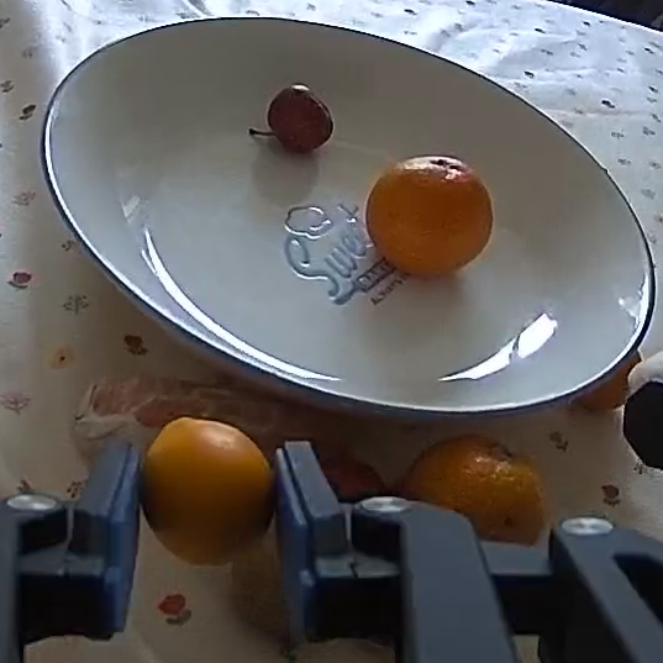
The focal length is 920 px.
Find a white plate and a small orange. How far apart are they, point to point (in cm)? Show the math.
White plate: at (238, 238), depth ≈ 30.3 cm
Small orange: at (431, 216), depth ≈ 29.3 cm
Difference across the image ≈ 6.3 cm
Depth difference = 30.3 - 29.3 = 1.0 cm
Distance = √(difference across the image² + depth difference²) = √(6.3² + 1.0²) = 6.4 cm
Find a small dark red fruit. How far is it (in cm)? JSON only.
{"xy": [300, 121], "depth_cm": 33.9}
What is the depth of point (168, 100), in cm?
33.2
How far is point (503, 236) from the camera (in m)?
0.327
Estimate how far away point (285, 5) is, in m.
0.476
